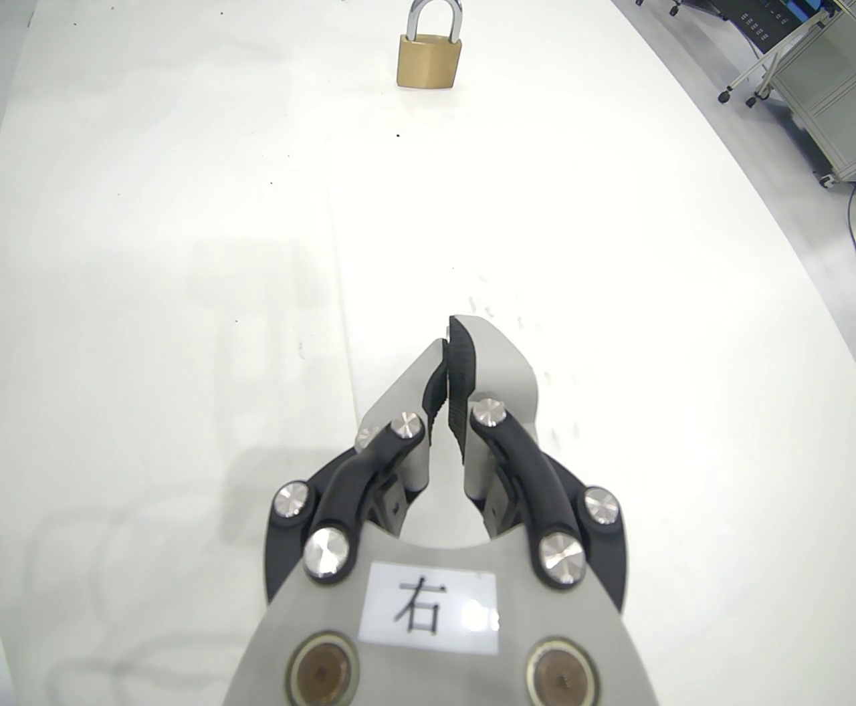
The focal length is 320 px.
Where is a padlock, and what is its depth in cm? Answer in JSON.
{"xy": [429, 59], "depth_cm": 22.8}
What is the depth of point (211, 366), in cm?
15.3
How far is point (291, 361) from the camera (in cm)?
16.1
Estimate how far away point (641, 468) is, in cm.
17.5
